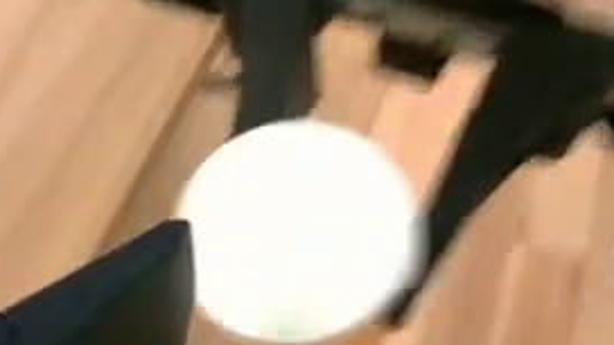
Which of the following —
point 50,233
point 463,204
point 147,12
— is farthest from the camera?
point 147,12

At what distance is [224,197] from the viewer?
14.2cm

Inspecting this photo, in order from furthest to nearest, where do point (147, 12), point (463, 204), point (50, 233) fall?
1. point (147, 12)
2. point (50, 233)
3. point (463, 204)

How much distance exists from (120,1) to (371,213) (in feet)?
1.051

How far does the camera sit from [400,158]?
19.55 inches

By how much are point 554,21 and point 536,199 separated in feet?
0.957

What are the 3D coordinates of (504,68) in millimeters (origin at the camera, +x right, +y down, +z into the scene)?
(47, -25, 172)

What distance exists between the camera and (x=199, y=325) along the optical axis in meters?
0.457

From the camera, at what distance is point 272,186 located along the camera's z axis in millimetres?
142

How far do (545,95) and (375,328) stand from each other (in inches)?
2.77

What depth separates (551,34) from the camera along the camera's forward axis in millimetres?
168

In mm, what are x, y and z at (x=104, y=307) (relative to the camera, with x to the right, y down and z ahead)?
(-21, 14, 78)

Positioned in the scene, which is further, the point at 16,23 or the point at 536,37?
the point at 16,23

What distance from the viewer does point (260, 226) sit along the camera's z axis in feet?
0.454

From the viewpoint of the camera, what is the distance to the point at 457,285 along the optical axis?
43.8cm

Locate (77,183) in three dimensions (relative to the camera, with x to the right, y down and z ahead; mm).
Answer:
(-106, 5, 346)

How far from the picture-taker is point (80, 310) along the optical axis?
0.077m

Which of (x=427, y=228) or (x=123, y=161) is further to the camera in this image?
(x=123, y=161)

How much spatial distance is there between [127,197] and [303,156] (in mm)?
210

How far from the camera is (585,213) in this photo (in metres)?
0.448

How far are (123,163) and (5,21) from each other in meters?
0.143

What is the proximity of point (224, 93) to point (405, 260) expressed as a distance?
439 mm
